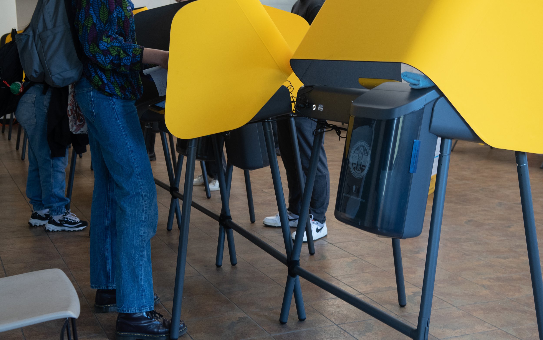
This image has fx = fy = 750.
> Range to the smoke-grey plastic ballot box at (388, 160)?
Approximately 2486mm
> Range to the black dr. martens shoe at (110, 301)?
Approximately 3198mm
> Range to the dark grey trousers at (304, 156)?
Approximately 4092mm
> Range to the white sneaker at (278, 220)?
Approximately 4380mm
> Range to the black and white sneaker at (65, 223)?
Approximately 4201mm
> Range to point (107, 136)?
Approximately 2856mm
